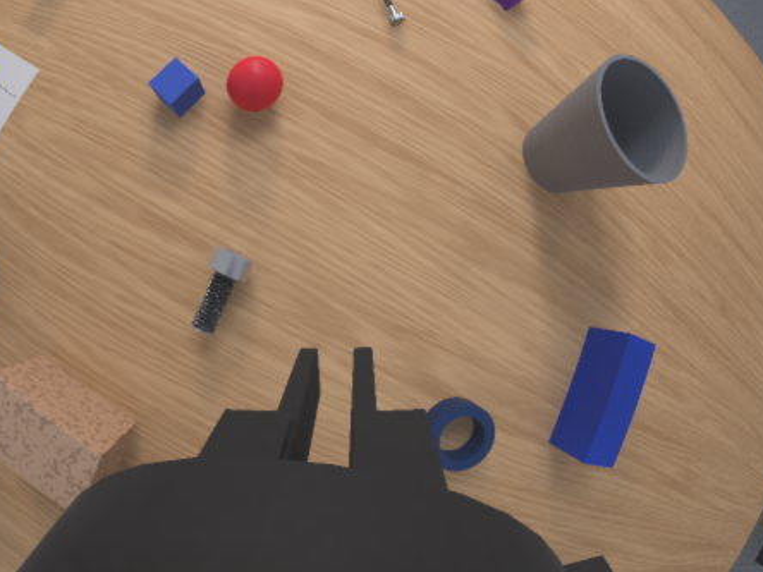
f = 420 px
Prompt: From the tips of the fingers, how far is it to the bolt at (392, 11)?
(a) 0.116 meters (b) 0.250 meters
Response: (b) 0.250 meters

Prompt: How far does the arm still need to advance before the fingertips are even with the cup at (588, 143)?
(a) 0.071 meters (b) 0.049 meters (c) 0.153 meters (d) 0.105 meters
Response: (a) 0.071 meters

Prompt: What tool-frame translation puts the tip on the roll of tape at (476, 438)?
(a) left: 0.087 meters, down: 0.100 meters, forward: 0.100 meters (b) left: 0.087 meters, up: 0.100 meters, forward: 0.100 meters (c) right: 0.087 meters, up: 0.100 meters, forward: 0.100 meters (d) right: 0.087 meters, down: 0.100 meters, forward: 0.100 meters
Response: (d) right: 0.087 meters, down: 0.100 meters, forward: 0.100 meters

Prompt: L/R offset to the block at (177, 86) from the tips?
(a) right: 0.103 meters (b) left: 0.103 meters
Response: (b) left: 0.103 meters

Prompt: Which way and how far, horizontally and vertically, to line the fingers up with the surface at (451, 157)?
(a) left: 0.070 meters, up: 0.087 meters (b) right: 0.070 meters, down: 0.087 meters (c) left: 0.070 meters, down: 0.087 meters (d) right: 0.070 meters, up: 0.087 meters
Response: (d) right: 0.070 meters, up: 0.087 meters

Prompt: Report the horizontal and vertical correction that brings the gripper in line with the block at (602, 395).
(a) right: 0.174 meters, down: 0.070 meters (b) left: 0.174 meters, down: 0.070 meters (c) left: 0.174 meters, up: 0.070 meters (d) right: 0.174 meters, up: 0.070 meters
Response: (a) right: 0.174 meters, down: 0.070 meters

